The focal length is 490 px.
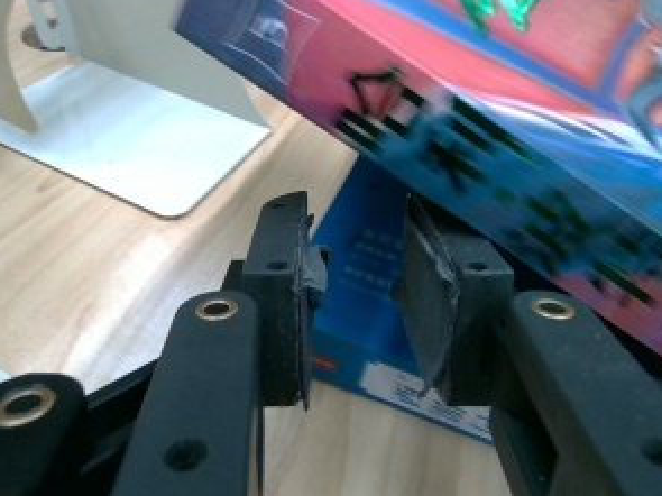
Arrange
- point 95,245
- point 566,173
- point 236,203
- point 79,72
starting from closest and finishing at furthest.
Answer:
point 566,173 < point 95,245 < point 236,203 < point 79,72

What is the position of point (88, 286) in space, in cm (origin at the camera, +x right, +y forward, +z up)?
(-9.6, 19.1, -1.5)

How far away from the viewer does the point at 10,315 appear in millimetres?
178

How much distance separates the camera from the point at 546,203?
8.9 cm

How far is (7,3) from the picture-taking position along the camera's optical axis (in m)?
0.174

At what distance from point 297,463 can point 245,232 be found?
103 mm

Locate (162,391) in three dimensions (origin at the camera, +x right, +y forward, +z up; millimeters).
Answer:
(-21, 60, -18)

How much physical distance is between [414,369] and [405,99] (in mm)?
93

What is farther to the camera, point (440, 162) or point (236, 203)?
point (236, 203)

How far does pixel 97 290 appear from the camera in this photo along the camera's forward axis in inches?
7.47

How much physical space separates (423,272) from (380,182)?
109mm

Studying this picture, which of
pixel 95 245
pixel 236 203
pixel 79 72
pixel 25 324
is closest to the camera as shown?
pixel 25 324

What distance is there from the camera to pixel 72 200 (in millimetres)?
220

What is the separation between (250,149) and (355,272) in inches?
4.62

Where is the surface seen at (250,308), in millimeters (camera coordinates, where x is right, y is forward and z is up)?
(-13, 77, -10)

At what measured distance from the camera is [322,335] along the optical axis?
15.6 cm

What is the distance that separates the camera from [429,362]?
94mm

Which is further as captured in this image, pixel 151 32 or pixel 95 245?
pixel 151 32

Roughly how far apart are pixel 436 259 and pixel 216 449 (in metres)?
0.054

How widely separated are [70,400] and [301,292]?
4.0 centimetres

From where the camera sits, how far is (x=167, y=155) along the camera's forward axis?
24.6 cm

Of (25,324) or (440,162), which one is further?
(25,324)

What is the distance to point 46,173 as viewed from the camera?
23.0 cm
